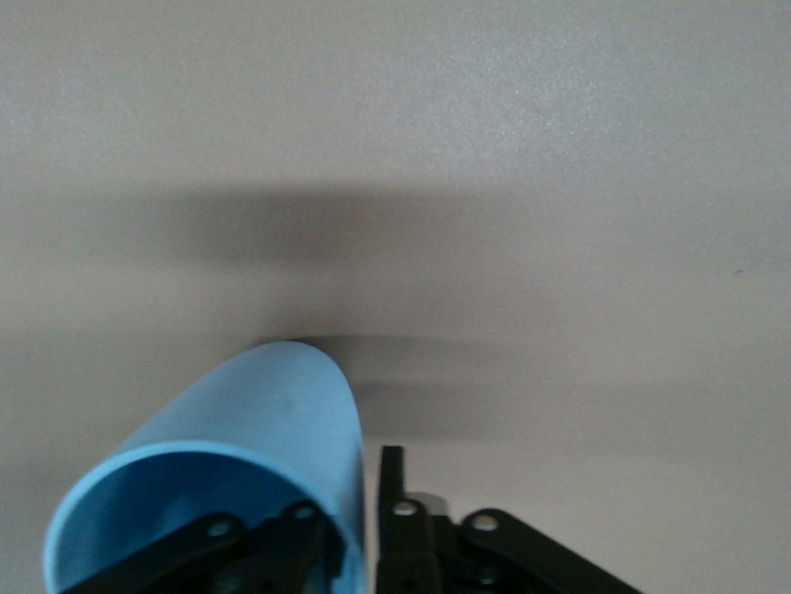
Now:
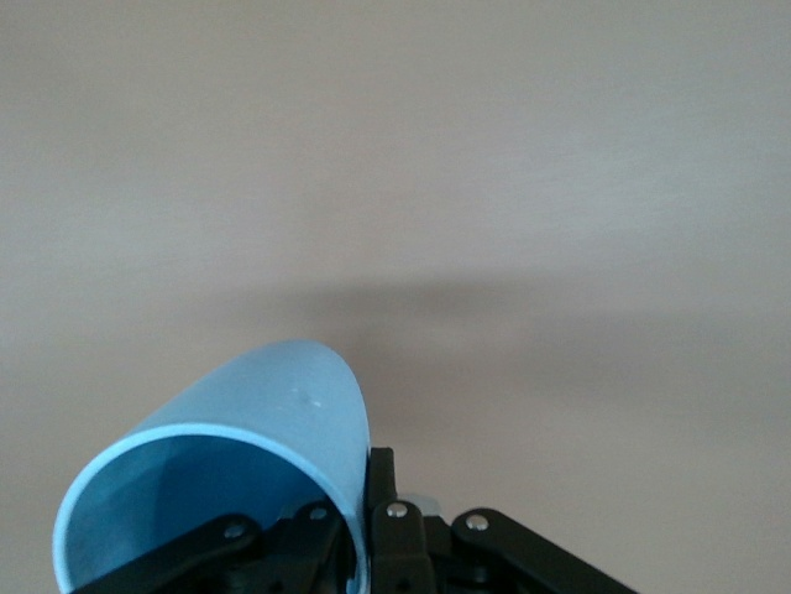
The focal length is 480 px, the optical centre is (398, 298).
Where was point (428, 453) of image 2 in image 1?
[162, 395]
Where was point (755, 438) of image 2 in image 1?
[651, 380]
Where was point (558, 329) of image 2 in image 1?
[373, 194]
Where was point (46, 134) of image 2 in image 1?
out of view
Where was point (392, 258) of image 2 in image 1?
[73, 33]
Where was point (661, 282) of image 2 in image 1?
[549, 119]
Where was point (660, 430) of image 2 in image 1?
[521, 365]
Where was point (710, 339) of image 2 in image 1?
[611, 224]
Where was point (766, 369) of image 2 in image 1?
[684, 276]
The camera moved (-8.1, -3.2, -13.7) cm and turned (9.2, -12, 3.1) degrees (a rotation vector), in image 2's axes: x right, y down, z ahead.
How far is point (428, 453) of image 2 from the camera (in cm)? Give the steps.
In image 1: (162, 395)
Lens distortion: small
With the camera's turn undone = (162, 395) rotated by (-9.2, 12, -3.1) degrees = (276, 478)
Shift in x = 276 - 428 = -152 px
Pixels from centre = 276 - 398 = -122 px
Depth = (focal length * move right - pixels from centre * move ahead) / shift = (480 * (-8.1) - (-122) * (-13.7)) / (-152) = (-3888 - 1671.4) / (-152) = -5559.4 / (-152) = 36.6 cm
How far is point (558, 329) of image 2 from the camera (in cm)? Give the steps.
In image 1: (373, 194)
Lens distortion: small
With the camera's turn undone = (373, 194) rotated by (-9.2, 12, -3.1) degrees = (470, 271)
Shift in x = 470 - 558 = -88 px
Pixels from centre = 470 - 398 = 72 px
Depth = (focal length * move right - pixels from centre * move ahead) / shift = (480 * (-8.1) - 72 * (-13.7)) / (-88) = (-3888 - (-986.4)) / (-88) = -2901.6 / (-88) = 33.0 cm
